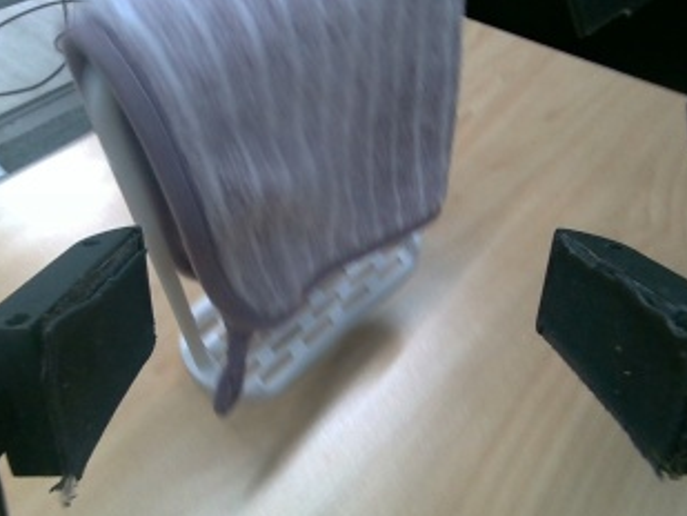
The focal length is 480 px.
viewer distance to the point at (616, 254)	88 millimetres
viewer distance to the point at (145, 103)	134 millimetres
viewer distance to the point at (154, 241)	169 millimetres
viewer distance to the point at (679, 390)	71 millimetres
viewer distance to the point at (194, 199)	147 millimetres
viewer distance to the point at (61, 350)	67 millimetres
the point at (281, 279) camera depth	185 millimetres
